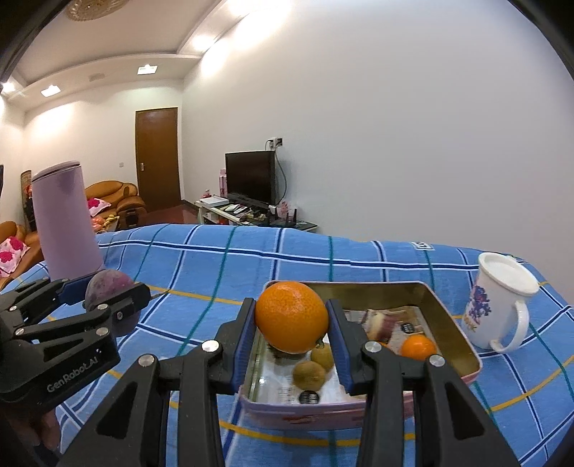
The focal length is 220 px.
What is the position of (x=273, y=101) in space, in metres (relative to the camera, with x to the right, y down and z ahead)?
(-0.145, -1.261, 1.606)

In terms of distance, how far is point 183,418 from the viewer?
4.2cm

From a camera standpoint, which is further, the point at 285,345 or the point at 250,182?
the point at 250,182

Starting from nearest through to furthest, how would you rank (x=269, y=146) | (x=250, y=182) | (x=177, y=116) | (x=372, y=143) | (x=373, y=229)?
(x=372, y=143)
(x=373, y=229)
(x=269, y=146)
(x=250, y=182)
(x=177, y=116)

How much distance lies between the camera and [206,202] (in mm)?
2183

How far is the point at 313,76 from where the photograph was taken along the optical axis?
48.97 inches

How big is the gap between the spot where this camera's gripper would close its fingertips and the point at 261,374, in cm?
10.0

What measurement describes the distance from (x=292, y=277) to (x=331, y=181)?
1.258m

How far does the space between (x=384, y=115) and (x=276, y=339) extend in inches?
51.82

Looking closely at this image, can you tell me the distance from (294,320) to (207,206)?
2.288m

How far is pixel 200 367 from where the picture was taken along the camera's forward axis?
0.065 m

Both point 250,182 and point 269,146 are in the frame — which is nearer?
point 269,146

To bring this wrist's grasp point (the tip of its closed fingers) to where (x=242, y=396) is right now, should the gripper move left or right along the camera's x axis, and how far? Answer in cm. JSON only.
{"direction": "left", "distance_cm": 3.2}

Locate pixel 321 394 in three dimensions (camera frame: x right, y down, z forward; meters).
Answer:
(0.028, 0.127, 0.159)

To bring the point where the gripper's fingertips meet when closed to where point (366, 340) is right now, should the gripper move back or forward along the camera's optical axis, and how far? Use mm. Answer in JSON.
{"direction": "back", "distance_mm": 46}

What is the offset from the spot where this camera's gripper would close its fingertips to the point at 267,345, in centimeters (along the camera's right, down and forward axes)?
(-2.5, 6.4, 8.4)

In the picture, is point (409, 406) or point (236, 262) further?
point (236, 262)

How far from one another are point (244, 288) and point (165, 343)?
131mm

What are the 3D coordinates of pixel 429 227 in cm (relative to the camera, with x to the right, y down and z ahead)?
(74.5, -10.6, 100.5)

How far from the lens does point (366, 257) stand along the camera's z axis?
0.301 metres

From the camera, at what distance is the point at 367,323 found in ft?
0.653

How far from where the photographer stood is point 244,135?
2.019 meters

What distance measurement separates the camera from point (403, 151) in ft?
3.278

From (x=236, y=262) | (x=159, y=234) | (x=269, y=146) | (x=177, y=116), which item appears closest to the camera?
(x=236, y=262)

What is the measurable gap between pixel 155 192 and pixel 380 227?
4102mm

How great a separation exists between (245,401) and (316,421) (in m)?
0.054

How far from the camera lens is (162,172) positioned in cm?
361.9
